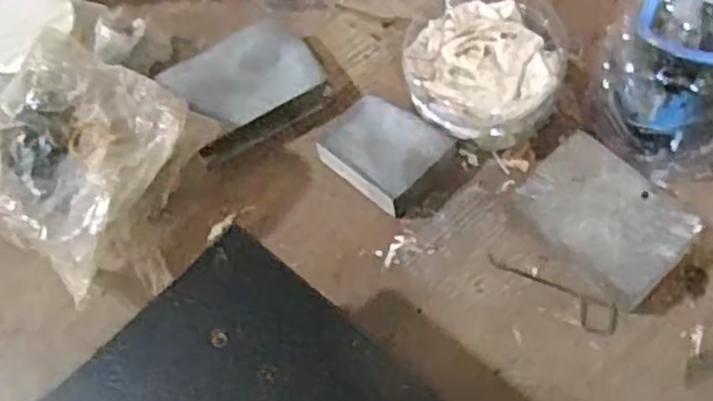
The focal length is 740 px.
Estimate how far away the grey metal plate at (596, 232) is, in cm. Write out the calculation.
Edges: (538, 162), (670, 273)
Real size ≈ 10.5 cm
Apparent size = √((670 - 538)² + (273 - 162)²) = 172 px
Depth = focal length · real size / apparent size = 740 · 10.5 / 172 = 45.2 cm
